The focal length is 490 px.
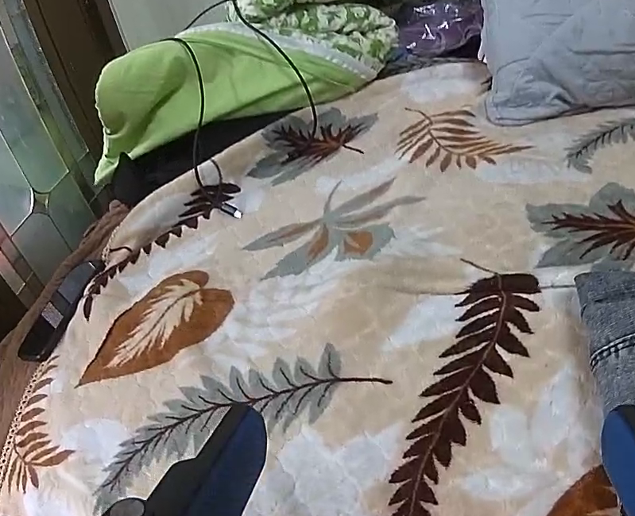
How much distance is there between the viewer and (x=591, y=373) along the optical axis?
26.6 cm

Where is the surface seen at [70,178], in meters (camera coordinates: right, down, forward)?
(-0.558, -0.176, 0.978)

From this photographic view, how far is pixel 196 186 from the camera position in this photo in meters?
0.569

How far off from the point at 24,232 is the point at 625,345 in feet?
3.312

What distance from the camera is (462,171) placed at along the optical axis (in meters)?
0.483

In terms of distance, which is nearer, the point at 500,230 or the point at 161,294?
the point at 500,230

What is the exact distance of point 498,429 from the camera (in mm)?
261

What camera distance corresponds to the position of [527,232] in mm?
386

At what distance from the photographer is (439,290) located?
0.359m

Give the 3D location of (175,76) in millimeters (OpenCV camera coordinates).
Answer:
(-195, -234, 592)

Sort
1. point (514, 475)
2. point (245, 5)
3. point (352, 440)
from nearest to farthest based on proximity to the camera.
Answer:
point (514, 475), point (352, 440), point (245, 5)

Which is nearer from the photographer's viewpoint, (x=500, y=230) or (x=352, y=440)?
(x=352, y=440)

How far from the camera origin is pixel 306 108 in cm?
62.7

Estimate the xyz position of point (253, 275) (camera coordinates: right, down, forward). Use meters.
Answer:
(-0.060, 0.015, 0.450)

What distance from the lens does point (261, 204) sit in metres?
0.550

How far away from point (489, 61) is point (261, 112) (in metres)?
0.301

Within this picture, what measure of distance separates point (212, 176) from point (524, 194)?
1.169ft

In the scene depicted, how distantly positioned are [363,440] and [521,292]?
0.160 metres

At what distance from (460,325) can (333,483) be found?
0.142 m

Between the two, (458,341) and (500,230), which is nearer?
(458,341)

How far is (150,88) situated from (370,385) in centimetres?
49.1

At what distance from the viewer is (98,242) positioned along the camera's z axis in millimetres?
577

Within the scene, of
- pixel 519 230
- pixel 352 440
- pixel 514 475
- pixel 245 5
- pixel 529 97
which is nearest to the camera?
pixel 514 475
